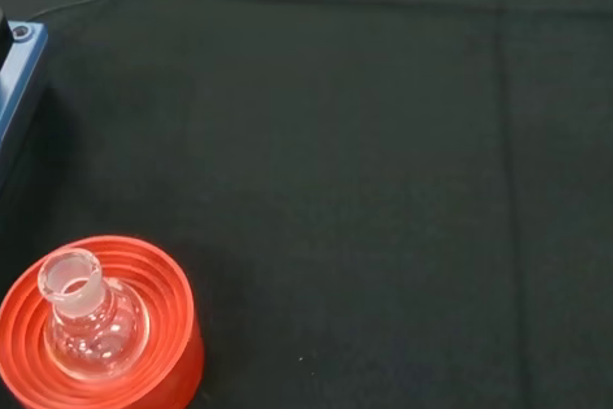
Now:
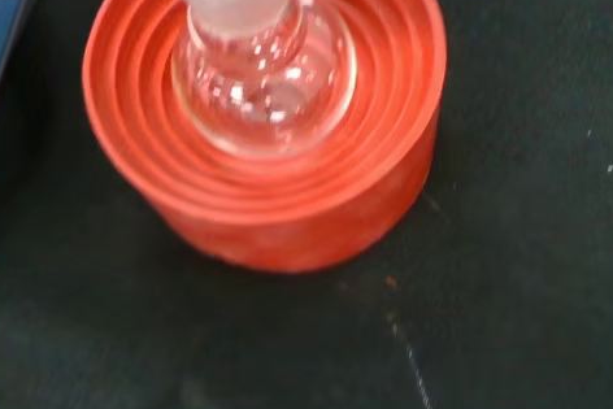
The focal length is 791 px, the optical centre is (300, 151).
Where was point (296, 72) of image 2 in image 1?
[116, 326]
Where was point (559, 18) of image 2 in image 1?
[272, 276]
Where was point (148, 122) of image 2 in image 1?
[31, 367]
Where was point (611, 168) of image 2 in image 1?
[301, 358]
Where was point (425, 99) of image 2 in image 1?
[185, 334]
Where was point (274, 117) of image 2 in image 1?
[105, 355]
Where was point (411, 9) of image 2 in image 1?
[176, 286]
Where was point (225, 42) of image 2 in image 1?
[73, 318]
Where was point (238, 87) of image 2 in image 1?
[82, 342]
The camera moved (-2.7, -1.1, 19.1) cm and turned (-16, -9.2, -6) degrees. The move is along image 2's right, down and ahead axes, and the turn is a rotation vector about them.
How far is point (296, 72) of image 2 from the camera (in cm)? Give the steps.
Match in image 1: (116, 326)
Lens distortion: small
Without the rotation = (116, 326) rotated by (16, 9.2, 6) degrees = (244, 88)
Disparity in x = 244 - 296 = -52 px
Pixels from centre = 244 - 300 = -56 px
Depth = (focal length * move right - pixels from centre * move ahead) / disparity = (791 * (-2.7) - (-56) * 19.1) / (-52) = (-2135.7 - (-1069.6)) / (-52) = -1066.1 / (-52) = 20.5 cm
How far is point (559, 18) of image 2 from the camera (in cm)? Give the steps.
Match in image 1: (272, 276)
Lens distortion: small
Without the rotation = (272, 276) rotated by (16, 9.2, 6) degrees = (399, 57)
Disparity in x = 399 - 559 = -160 px
Pixels from centre = 399 - 300 = 99 px
Depth = (focal length * move right - pixels from centre * move ahead) / disparity = (791 * (-2.7) - 99 * 19.1) / (-160) = (-2135.7 - 1890.9) / (-160) = -4026.6 / (-160) = 25.2 cm
